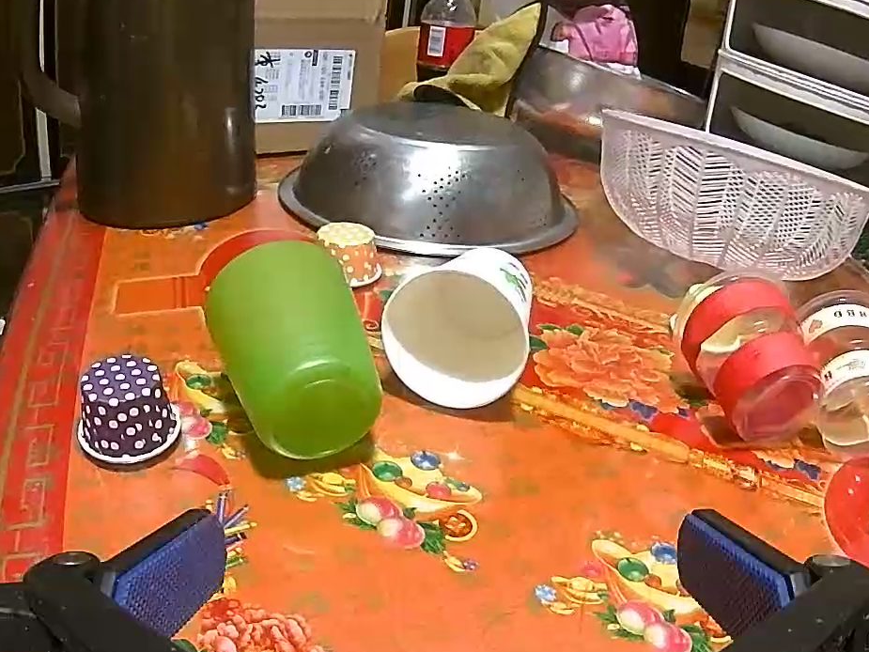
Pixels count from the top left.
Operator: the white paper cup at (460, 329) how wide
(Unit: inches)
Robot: 2.8 inches
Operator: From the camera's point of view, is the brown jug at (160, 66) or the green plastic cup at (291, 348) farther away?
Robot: The brown jug
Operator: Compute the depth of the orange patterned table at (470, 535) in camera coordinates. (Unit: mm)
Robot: 274 millimetres
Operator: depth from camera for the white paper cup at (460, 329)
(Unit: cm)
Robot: 32.4 centimetres
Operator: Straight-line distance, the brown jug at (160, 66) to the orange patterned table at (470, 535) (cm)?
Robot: 38.7 centimetres
